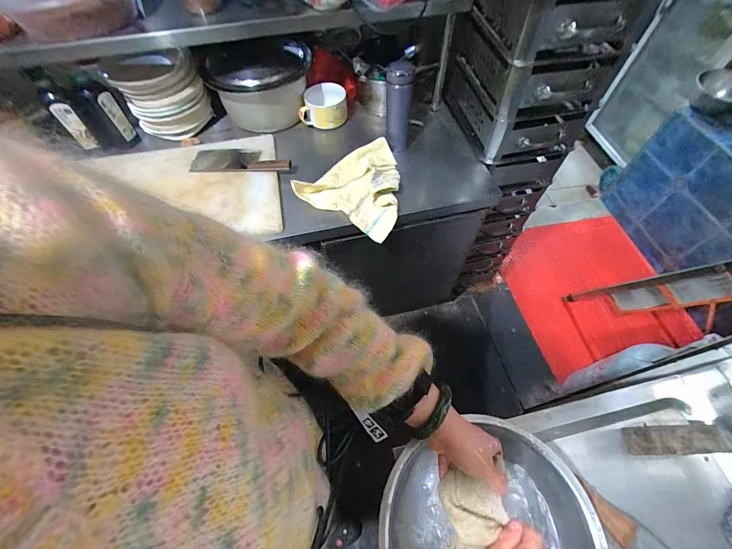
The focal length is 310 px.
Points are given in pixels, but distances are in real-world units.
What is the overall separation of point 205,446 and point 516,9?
36.99 inches

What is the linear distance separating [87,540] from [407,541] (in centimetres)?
46.9

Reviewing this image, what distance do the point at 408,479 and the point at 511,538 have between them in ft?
0.52

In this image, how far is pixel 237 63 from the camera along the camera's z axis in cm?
89.6

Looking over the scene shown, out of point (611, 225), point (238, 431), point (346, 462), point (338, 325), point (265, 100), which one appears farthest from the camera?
point (611, 225)

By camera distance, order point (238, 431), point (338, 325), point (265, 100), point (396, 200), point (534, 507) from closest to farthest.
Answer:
point (238, 431)
point (338, 325)
point (534, 507)
point (396, 200)
point (265, 100)

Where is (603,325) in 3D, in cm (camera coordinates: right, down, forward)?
(127.1, 27.1, 166.2)

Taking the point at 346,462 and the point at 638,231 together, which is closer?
the point at 346,462

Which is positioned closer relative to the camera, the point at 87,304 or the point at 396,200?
the point at 87,304

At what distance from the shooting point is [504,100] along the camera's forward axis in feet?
2.55

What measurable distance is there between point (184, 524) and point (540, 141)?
1.03 meters

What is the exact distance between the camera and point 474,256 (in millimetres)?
1319

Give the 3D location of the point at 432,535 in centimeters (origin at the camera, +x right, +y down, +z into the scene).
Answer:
(9.9, 38.6, 46.0)

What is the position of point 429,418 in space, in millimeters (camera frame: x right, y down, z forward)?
(75, 169, 367)

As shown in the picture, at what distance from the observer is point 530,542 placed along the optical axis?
1.274ft

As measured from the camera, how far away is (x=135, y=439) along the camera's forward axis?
0.16 m

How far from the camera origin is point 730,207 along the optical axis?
1.44m

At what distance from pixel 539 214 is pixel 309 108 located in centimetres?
165.5

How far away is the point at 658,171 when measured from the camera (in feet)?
5.75

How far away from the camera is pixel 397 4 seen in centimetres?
77.7

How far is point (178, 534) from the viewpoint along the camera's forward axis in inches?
6.71

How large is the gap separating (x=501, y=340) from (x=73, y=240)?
1576mm

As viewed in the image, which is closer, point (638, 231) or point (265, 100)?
point (265, 100)
